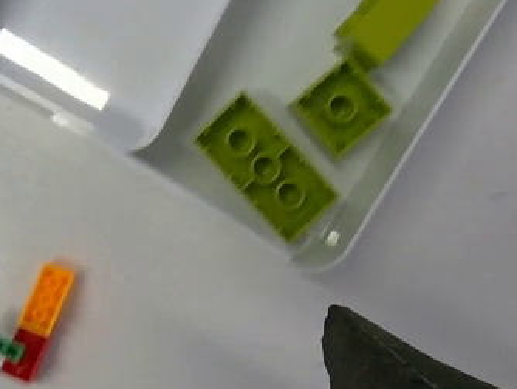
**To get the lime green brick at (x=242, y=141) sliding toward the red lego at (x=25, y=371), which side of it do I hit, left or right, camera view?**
right

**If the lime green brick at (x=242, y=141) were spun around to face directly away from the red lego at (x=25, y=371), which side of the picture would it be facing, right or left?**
right

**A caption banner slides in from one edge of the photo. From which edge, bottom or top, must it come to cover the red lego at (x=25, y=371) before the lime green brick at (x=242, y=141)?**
bottom

